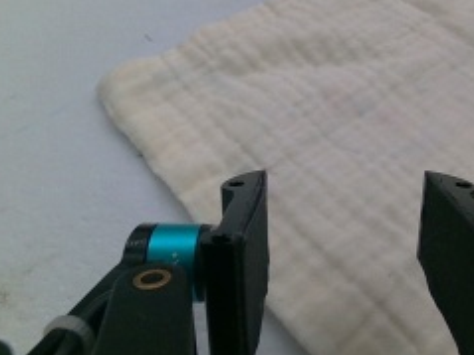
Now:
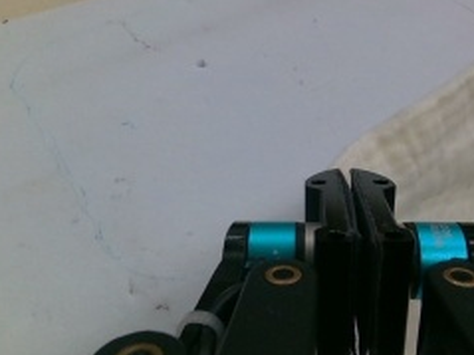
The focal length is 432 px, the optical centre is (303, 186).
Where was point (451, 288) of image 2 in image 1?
on the gripper
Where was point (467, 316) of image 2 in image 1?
on the gripper
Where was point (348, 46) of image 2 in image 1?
out of view
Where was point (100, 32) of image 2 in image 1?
out of view
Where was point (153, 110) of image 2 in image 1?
out of view
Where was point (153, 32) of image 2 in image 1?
out of view
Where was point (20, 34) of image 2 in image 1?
out of view
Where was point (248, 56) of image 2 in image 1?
out of view
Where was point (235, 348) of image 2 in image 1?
on the gripper
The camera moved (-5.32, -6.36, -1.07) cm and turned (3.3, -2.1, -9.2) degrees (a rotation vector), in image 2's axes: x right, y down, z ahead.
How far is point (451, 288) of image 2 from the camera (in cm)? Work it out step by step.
Same point in image 1: it moves with the camera, so can't triangulate
Estimated depth: about 7.0 cm
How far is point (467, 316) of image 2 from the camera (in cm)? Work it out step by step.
Same point in image 1: it moves with the camera, so can't triangulate
Estimated depth: about 6.3 cm
